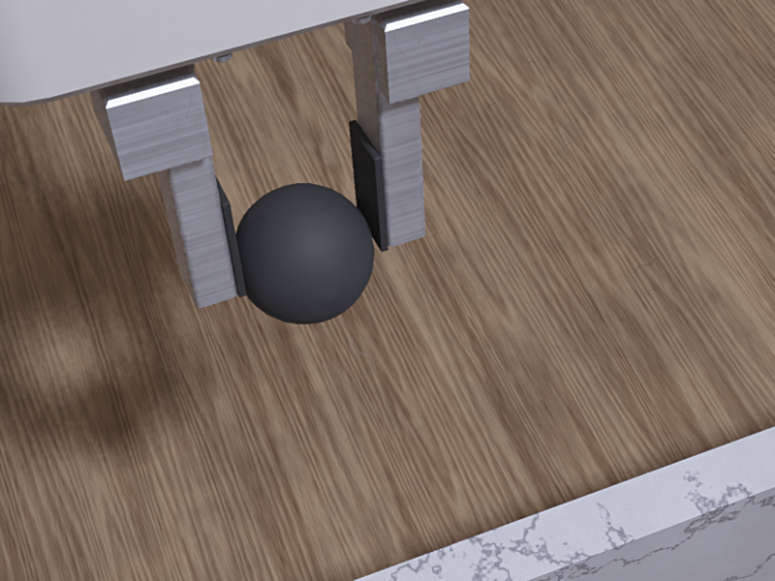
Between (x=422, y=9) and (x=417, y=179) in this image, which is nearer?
(x=422, y=9)

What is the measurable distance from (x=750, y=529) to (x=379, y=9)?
10.13 inches

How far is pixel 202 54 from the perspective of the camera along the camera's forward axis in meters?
0.286

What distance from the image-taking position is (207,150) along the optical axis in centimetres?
31.1

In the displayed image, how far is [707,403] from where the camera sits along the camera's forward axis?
0.662 m

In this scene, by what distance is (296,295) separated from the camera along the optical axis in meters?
0.350

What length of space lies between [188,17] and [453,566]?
210mm

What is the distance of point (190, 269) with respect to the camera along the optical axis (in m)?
0.341

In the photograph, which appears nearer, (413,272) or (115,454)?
(115,454)

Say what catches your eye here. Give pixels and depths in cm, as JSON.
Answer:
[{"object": "ball", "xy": [304, 253], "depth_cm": 34.6}]

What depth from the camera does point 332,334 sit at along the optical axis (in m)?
0.680

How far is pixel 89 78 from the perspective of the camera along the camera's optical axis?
0.279 m

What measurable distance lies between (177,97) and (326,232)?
6.6 cm

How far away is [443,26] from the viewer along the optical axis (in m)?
0.315

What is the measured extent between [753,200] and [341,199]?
0.444 meters

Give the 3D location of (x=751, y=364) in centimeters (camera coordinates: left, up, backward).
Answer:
(-18.9, -3.9, -67.7)

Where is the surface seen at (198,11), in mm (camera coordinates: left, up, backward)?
(41, 60, -279)

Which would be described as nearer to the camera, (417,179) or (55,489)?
(417,179)
